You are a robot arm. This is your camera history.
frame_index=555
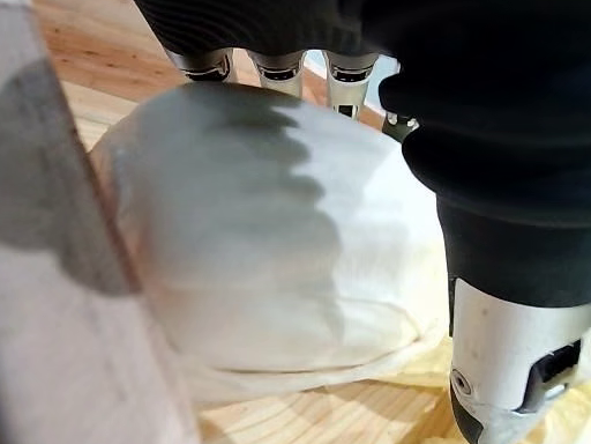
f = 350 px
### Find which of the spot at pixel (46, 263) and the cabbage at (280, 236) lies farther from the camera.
the cabbage at (280, 236)

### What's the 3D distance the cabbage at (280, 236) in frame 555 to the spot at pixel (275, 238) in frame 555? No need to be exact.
~2 millimeters

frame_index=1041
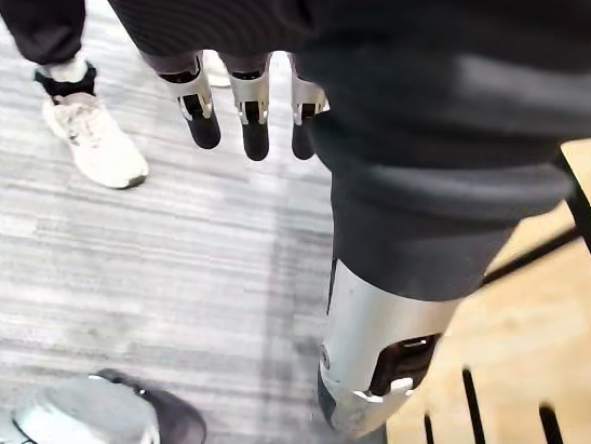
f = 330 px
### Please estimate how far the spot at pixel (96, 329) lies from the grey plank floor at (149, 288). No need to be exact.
~102 millimeters

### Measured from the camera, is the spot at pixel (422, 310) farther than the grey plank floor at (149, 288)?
no

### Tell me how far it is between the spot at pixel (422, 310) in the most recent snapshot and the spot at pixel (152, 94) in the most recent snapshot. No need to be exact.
~911 millimeters

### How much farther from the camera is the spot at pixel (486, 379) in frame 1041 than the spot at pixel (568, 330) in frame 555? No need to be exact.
254 millimeters

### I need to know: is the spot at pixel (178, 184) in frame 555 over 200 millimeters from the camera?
no

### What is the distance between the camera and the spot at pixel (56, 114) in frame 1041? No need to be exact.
~622 millimeters

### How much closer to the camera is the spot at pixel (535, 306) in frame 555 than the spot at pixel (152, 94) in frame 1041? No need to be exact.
764 millimeters

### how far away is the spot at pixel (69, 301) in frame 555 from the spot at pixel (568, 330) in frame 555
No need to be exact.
~100 millimeters

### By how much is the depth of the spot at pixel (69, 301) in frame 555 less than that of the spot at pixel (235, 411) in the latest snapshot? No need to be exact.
438 millimeters

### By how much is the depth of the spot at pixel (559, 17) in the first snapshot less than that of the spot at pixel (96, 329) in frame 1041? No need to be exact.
480 millimeters

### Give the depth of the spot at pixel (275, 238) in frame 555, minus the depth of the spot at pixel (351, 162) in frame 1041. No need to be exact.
31 millimeters

